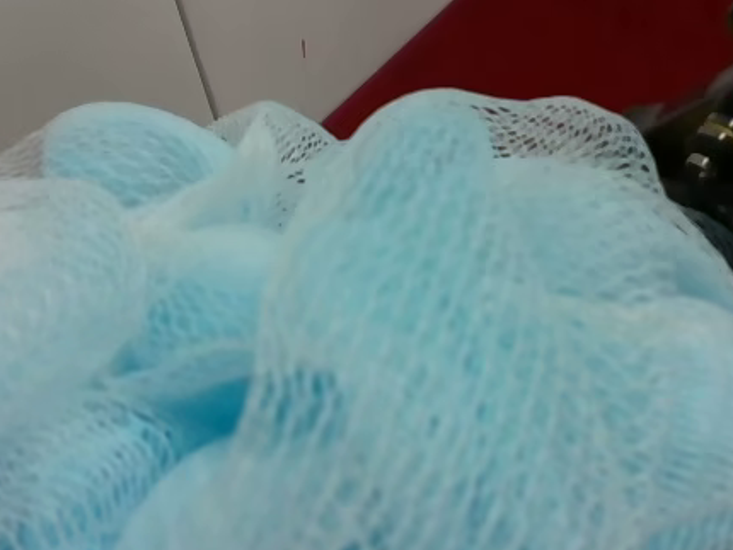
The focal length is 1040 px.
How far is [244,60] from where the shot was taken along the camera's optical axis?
365 mm

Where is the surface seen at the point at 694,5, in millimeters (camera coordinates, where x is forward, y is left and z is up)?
(447, -141, 116)

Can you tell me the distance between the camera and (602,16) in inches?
17.70

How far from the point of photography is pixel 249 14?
0.357 metres

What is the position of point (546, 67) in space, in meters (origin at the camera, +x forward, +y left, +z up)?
(0.428, -0.074, 0.086)

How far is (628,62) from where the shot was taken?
1.402 ft

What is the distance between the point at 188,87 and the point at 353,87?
0.309ft

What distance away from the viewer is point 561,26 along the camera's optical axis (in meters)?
0.445

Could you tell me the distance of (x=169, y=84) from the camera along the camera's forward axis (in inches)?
13.46

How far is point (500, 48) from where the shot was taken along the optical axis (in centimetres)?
43.7

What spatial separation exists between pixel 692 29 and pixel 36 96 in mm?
273

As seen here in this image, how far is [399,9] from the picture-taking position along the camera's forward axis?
0.427 m

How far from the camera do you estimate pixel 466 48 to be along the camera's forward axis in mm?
439

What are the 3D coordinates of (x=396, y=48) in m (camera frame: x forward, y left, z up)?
(0.439, -0.013, 0.096)
